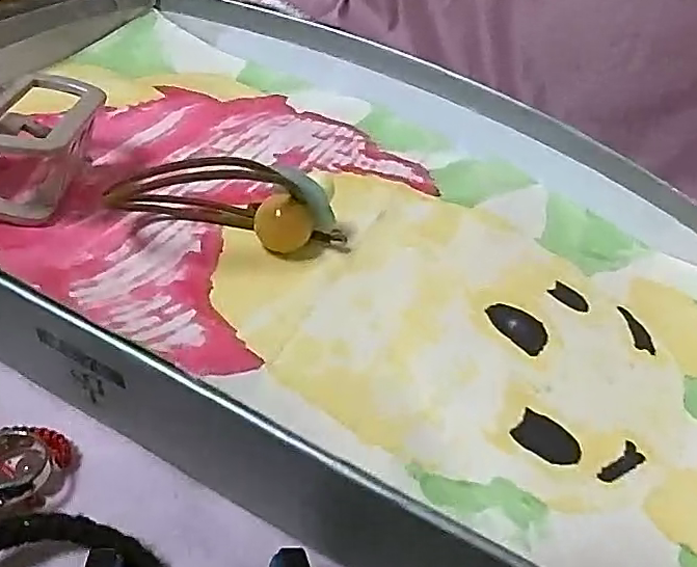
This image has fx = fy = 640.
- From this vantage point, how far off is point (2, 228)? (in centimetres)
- 17.7 cm.
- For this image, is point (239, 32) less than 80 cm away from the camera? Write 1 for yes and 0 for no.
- 1
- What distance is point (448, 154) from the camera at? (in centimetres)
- 30.4 cm.
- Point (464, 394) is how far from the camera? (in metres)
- 0.174 m.
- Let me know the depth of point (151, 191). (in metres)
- 0.210 m.
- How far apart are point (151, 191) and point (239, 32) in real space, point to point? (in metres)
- 0.168 m.
